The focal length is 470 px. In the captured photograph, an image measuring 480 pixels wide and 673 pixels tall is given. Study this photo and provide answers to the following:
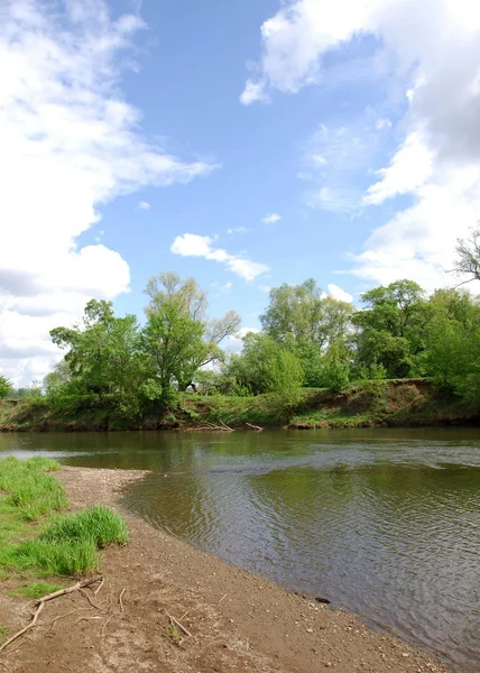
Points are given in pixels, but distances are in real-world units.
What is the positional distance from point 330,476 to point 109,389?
52345 mm

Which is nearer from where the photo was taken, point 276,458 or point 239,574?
point 239,574

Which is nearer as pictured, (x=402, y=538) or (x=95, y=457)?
(x=402, y=538)

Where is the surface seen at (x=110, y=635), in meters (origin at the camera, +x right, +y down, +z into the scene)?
(-1.86, 4.30, 6.77)

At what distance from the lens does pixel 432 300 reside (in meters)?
68.6

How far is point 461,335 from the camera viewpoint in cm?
4825

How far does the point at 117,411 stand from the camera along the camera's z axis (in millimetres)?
63656

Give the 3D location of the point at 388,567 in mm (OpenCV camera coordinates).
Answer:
(3280, 5087, 10398)

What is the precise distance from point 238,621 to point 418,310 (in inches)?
2558

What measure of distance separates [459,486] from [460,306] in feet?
167

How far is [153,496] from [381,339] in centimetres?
4994

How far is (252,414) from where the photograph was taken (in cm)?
5897

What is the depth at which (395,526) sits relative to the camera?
1333 cm

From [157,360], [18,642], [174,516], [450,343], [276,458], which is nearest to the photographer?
[18,642]

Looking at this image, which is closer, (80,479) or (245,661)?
(245,661)

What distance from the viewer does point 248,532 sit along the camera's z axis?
13.4 meters

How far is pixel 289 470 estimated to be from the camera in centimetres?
2342

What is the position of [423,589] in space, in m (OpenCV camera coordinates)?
(3.59, 4.94, 9.21)

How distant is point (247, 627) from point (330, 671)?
1.63m

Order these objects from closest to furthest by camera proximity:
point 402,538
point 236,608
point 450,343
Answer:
point 236,608
point 402,538
point 450,343

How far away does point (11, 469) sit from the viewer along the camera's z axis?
829 inches

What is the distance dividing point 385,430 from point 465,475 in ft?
88.9

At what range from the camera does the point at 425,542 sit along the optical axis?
11.9 metres
